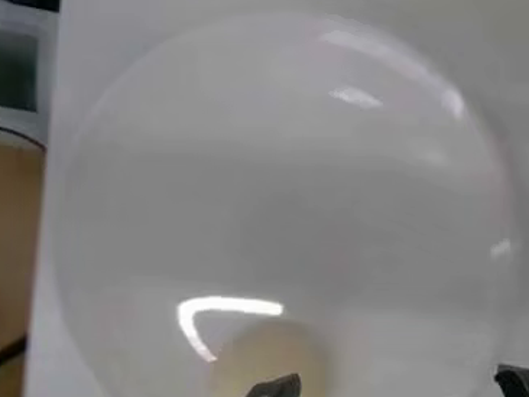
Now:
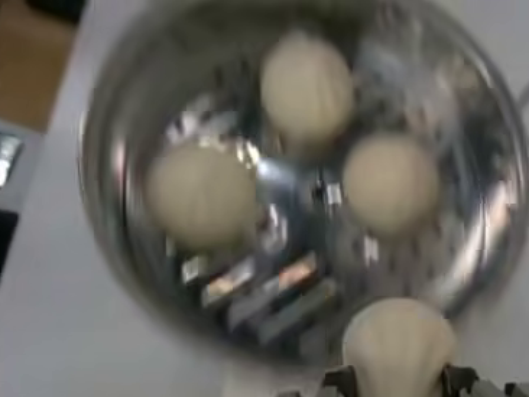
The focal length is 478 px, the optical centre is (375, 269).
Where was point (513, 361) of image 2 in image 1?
out of view
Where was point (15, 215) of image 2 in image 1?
out of view
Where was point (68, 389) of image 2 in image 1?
out of view
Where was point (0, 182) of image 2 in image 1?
out of view
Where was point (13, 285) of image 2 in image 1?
out of view
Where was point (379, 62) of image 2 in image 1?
out of view
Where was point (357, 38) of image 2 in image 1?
out of view
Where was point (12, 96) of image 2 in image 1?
out of view
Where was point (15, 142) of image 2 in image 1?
out of view
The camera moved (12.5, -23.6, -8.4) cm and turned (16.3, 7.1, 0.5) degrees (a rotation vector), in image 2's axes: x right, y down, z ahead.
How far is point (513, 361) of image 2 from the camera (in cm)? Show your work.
Same point in image 1: out of view, so can't triangulate
Depth ~ 55.8 cm
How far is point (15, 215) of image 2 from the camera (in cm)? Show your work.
Same point in image 1: out of view, so can't triangulate
Depth ~ 88.9 cm
